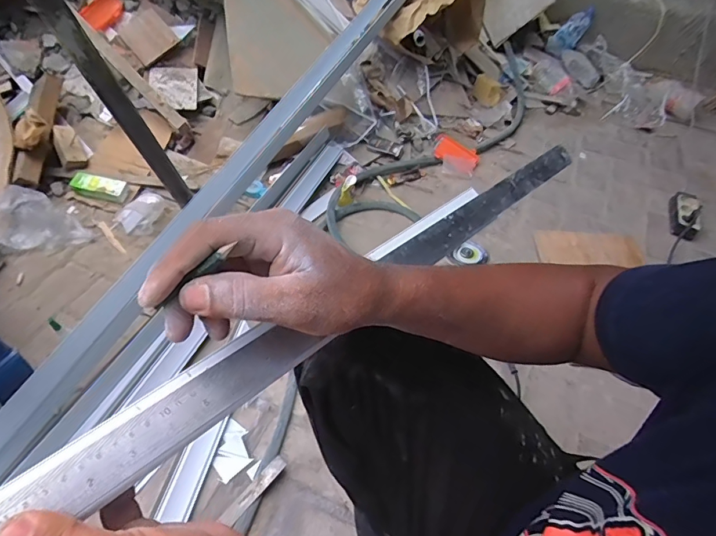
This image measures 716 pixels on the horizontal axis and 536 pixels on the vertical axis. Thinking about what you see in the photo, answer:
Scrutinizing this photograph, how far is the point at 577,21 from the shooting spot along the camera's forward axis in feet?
6.436

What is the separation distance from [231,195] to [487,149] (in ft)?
2.629

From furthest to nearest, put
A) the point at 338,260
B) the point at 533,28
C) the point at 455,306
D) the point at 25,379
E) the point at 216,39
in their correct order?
the point at 533,28 > the point at 216,39 > the point at 25,379 > the point at 455,306 > the point at 338,260

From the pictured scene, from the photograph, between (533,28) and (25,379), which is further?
(533,28)

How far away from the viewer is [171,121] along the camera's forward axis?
1372 mm

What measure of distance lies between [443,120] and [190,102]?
82.7cm

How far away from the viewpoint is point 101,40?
126.0 centimetres

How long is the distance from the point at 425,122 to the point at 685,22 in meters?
1.470

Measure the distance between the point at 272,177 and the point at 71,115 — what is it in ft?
2.264

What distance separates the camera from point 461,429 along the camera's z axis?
0.427 metres

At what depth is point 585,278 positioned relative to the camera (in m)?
0.399

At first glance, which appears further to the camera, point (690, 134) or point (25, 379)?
point (690, 134)

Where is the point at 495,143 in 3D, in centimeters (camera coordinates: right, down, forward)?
(44.5, -40.2, 144.7)

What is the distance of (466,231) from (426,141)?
1039 mm

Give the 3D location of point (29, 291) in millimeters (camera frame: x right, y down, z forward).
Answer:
(-781, 56, 1069)

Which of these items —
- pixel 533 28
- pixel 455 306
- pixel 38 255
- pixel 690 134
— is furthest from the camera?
pixel 533 28

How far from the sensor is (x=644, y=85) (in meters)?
1.876

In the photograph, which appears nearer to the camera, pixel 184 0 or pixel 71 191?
pixel 71 191

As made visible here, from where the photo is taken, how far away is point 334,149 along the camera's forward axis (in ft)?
4.335

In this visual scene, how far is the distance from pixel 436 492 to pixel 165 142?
130.6cm

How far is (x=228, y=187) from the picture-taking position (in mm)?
1213

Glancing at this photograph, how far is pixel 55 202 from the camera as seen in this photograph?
1177 mm

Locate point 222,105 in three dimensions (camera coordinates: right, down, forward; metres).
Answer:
(-0.440, -0.530, 1.457)
